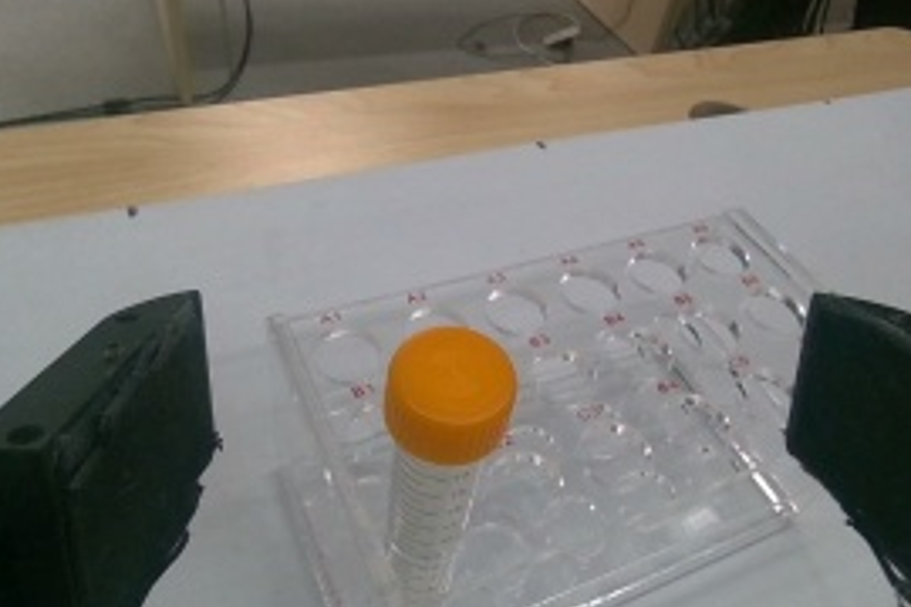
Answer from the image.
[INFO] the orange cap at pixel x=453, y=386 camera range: 11 cm
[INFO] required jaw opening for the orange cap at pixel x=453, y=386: 2 cm
